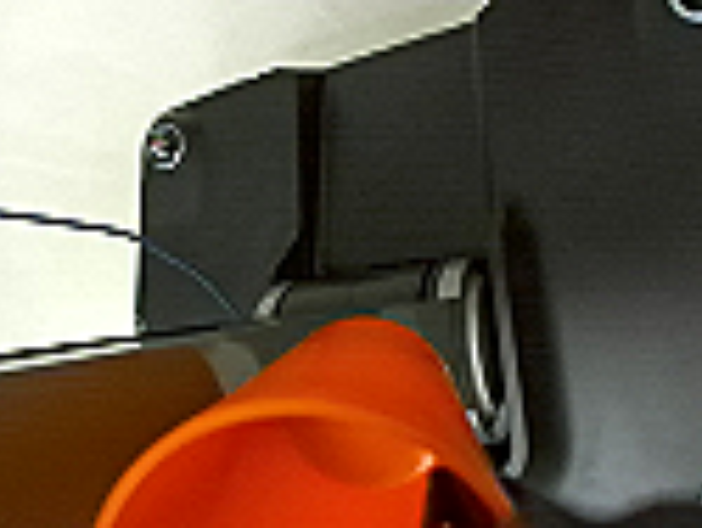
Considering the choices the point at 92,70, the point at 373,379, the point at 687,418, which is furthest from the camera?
the point at 92,70

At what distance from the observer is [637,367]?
0.339 m

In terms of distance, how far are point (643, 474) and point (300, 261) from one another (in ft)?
1.089

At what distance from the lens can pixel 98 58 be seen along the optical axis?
109.1 centimetres

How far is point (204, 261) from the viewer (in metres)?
0.558

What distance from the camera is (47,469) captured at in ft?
0.367

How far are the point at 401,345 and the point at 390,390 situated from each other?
4.7 centimetres

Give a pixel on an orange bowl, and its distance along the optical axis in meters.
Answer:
(322, 435), 0.169 meters

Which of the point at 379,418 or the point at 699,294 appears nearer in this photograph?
the point at 379,418

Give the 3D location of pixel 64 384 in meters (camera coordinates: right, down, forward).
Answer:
(-0.062, 0.027, 0.118)

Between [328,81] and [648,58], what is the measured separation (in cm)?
32.2

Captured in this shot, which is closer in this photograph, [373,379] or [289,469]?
[373,379]

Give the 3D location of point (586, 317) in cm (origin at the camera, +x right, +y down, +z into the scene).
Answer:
(17.2, 3.9, 35.6)

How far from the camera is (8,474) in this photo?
0.109 metres

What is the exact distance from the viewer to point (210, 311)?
1.789 ft

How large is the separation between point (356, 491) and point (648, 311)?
0.896 feet

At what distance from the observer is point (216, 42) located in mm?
940

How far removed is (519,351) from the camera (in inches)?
14.37
